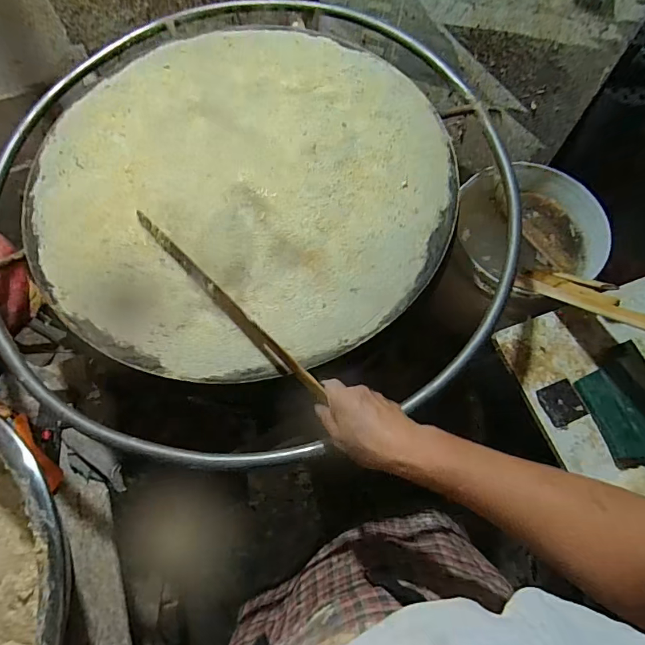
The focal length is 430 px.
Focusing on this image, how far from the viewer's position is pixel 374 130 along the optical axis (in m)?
0.662

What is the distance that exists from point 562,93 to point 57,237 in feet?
3.113

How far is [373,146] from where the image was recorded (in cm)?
64.9

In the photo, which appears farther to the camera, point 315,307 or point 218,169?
point 218,169

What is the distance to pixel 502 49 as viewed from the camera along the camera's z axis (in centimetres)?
83.6

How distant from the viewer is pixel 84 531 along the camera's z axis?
652 mm

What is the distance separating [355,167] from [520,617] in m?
0.550

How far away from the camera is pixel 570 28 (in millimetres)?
754

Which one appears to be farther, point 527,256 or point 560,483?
point 527,256

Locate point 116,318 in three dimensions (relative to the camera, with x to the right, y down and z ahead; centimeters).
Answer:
(-27.0, -0.6, 54.6)

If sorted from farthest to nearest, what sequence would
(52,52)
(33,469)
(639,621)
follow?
(52,52), (33,469), (639,621)

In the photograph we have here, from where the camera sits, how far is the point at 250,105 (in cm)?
67.2

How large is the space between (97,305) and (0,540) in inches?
15.17

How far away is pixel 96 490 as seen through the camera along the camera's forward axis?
26.41 inches

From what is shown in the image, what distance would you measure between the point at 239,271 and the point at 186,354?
0.427ft

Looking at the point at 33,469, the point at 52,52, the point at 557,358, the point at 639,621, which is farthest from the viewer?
the point at 52,52

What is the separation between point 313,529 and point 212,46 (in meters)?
1.211

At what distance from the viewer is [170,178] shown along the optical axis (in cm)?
61.9

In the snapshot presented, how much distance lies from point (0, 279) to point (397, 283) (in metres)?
0.680

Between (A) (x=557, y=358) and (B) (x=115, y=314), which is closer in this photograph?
(B) (x=115, y=314)

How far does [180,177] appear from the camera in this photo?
0.619 meters

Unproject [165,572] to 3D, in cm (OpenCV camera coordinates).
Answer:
(-44.2, 69.7, 120.8)

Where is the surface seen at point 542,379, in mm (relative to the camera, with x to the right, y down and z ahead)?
(348, 89, 702)
